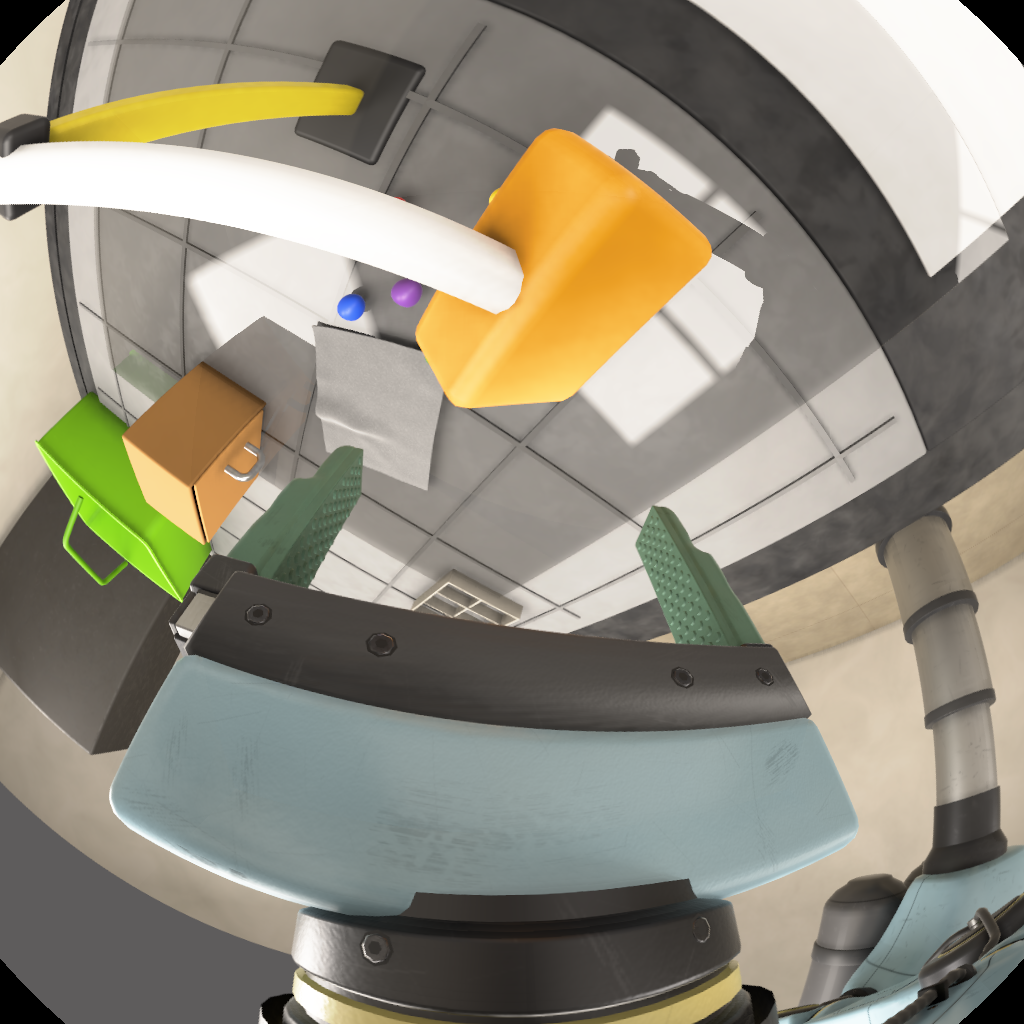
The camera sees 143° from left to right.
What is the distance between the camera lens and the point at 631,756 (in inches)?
1.88

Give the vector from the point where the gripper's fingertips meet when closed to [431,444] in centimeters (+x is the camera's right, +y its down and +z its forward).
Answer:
(-8.0, -6.4, 25.5)

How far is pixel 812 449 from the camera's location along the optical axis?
0.988 feet

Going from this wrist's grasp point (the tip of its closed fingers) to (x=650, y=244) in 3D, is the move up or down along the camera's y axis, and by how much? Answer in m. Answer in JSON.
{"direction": "up", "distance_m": 0.073}

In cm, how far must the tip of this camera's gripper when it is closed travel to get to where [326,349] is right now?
30.0

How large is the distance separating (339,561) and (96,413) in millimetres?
656

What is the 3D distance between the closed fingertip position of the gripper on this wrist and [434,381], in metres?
0.233

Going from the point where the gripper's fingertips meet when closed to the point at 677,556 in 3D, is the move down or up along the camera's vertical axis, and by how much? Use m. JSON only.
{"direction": "down", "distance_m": 0.020}

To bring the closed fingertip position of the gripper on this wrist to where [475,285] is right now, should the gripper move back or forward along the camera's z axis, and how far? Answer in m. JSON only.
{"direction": "back", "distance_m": 0.051}

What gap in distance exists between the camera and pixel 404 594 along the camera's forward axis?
2.350 ft

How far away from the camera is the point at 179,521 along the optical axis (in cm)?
41.9

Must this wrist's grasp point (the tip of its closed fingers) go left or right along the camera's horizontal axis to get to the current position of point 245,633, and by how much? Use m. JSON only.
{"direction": "left", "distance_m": 0.039}

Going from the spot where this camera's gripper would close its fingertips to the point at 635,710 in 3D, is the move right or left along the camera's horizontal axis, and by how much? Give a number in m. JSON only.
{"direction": "right", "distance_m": 0.020}

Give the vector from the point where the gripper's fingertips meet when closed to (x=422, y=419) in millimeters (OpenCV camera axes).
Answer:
(-86, -85, 233)

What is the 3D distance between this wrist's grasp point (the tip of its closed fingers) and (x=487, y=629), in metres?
0.091

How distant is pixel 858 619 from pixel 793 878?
58.44 inches

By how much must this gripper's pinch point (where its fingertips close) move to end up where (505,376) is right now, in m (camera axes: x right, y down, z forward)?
(-0.001, -0.041, -0.018)

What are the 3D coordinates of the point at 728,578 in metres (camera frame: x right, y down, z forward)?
(0.284, 0.087, 0.481)

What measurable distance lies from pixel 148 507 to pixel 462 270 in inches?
31.34

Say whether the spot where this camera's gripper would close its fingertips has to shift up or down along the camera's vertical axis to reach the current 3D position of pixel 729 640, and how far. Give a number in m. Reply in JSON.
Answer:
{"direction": "down", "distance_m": 0.039}
